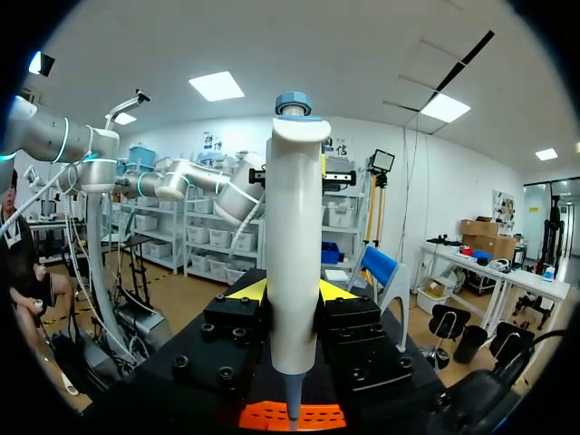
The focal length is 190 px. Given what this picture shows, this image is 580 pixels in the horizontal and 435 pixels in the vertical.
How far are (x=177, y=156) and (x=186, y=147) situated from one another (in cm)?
25.2

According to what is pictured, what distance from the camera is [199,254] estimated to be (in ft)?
8.716

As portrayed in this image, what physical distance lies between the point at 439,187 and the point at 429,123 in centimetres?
106.9

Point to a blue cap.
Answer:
[294,100]

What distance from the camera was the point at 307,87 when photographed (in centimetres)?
200.8

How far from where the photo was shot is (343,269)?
100.56 inches

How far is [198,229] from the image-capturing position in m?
2.331

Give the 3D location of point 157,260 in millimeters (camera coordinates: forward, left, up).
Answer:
(2443, 2212, -787)

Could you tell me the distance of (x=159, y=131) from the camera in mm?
3032

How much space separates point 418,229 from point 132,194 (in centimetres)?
337.7

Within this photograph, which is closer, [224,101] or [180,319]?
[180,319]

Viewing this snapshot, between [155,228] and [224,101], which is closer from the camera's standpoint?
[224,101]

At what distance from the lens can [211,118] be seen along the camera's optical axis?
2.901 meters

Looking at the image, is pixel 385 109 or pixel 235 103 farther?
pixel 235 103

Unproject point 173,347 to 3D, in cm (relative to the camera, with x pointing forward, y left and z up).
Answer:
(32.0, 30.7, -34.6)

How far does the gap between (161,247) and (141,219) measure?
61.2 centimetres

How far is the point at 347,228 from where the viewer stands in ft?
6.958

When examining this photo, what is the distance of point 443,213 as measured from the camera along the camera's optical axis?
2.521 metres
